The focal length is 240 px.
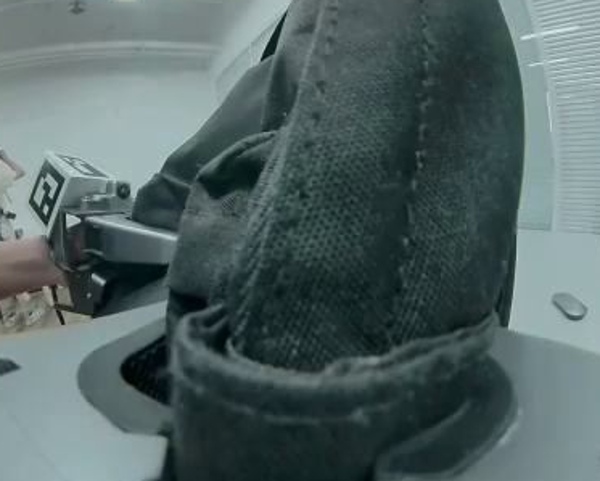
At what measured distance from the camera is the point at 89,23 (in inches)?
56.85

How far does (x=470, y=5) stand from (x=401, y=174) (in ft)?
0.25

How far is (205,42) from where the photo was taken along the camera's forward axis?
243.0 cm

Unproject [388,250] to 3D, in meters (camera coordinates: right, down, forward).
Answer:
(0.024, 0.003, 0.065)

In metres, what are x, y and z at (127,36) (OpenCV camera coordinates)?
(-2.141, -2.380, 1.868)

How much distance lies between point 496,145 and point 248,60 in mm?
2884

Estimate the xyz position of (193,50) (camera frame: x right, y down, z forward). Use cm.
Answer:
(-144.9, -249.7, 243.9)

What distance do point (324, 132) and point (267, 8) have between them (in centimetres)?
261.6

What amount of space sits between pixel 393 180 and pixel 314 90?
3.4 centimetres

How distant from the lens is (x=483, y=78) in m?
0.06

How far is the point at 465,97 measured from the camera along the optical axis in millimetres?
59

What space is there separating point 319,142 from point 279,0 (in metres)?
2.48

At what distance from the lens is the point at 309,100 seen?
0.201ft

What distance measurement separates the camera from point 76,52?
163.6 cm

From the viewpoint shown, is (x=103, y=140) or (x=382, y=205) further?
(x=103, y=140)

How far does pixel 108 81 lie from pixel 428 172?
380.3 cm

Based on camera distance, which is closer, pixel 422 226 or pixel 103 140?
pixel 422 226

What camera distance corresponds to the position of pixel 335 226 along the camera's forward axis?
0.210 feet

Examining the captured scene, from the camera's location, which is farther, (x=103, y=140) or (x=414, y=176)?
(x=103, y=140)

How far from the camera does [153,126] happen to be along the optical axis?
104.49 inches

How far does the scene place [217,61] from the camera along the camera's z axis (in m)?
2.66
